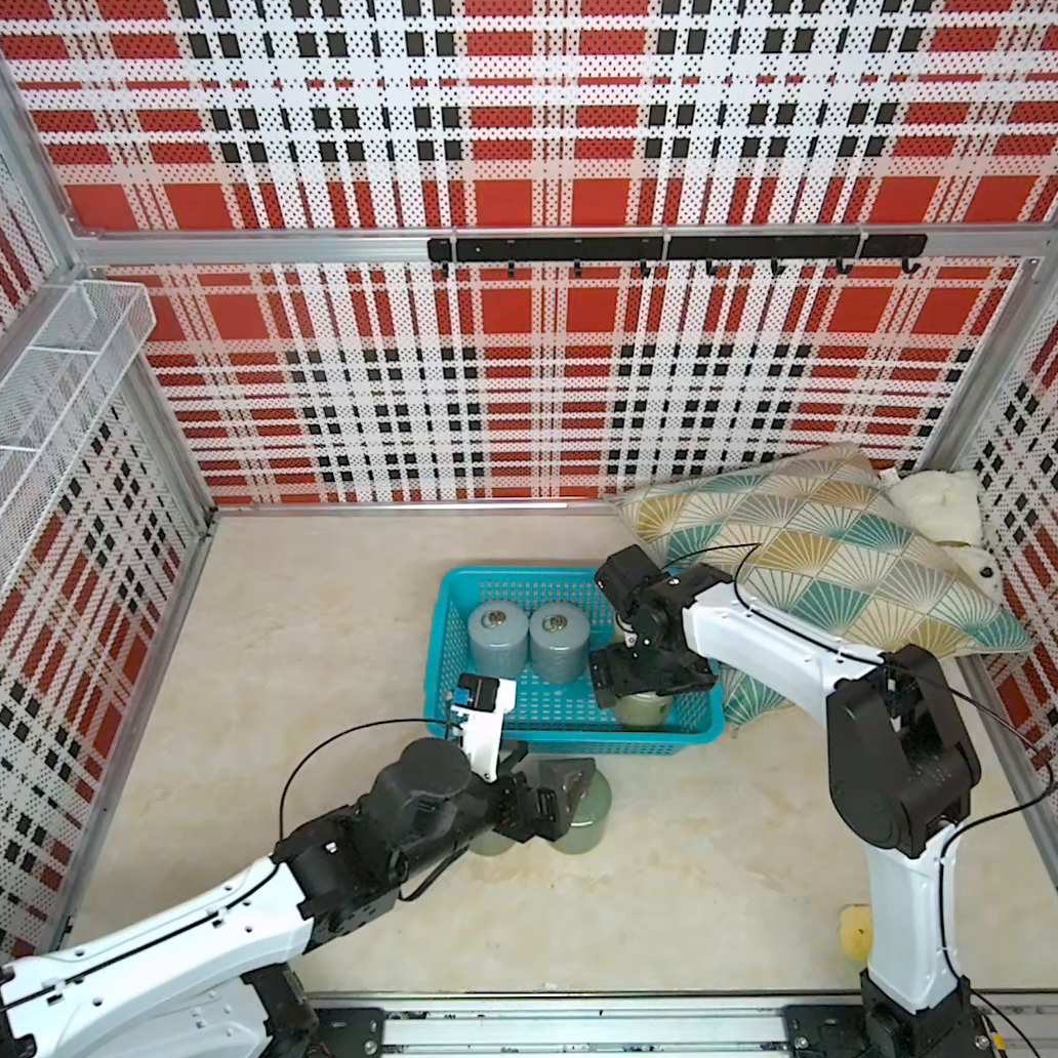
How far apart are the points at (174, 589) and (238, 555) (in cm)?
11.9
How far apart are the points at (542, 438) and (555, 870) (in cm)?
65.5
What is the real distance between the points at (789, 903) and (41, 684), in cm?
89.7
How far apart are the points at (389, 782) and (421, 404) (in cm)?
72.1
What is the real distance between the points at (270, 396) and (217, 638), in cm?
36.7
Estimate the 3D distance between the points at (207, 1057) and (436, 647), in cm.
48.5
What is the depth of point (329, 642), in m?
1.086
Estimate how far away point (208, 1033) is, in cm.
58.7
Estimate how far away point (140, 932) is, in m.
0.483
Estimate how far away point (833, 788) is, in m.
0.574
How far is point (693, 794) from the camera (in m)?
0.936
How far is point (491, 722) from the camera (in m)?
0.671
